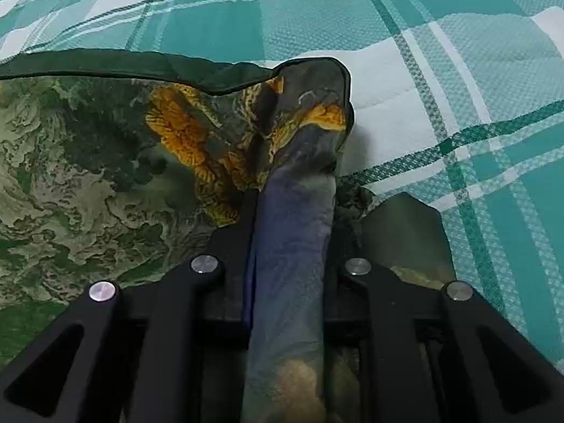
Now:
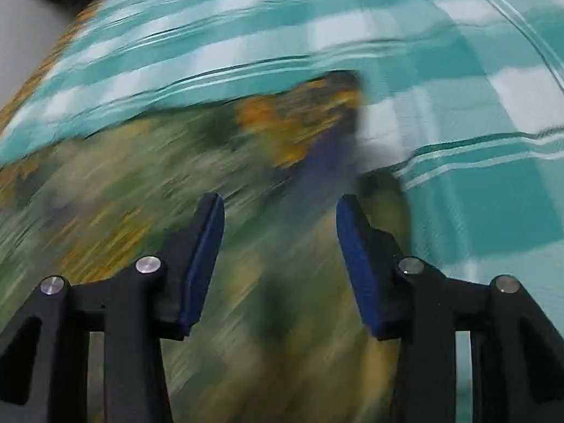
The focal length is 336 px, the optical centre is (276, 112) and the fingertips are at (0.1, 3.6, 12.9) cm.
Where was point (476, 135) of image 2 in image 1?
[542, 104]
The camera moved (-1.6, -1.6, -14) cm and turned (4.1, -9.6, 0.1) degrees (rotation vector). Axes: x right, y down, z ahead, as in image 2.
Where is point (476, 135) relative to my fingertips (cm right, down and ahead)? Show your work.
Match in image 1: (542, 104)
Lens distortion: too large to triangulate
Estimated depth ≈ 24.1 cm
Right of the camera ≈ 16.5 cm
Down from the camera ≈ 1.9 cm
Offset = (right, down, depth) - fingertips = (16.5, 1.9, 24.1) - (0.1, 3.6, 12.9) = (16.4, -1.7, 11.2) cm
Is that point where the fingertips would close? no
